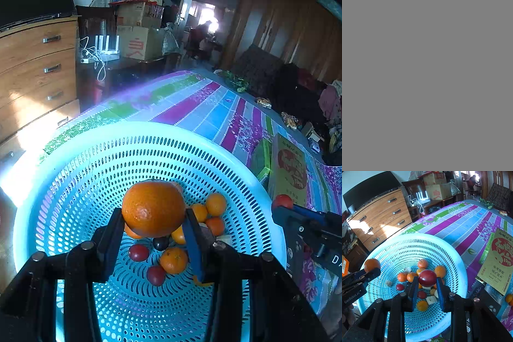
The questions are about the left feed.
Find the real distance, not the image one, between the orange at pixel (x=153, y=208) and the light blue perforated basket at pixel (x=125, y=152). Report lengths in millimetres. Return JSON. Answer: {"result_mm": 187}
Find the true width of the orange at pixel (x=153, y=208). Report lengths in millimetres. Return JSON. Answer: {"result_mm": 41}
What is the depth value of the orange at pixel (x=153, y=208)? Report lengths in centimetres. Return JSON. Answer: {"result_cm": 9.6}
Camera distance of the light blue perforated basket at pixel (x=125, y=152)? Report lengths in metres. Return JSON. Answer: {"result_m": 0.270}
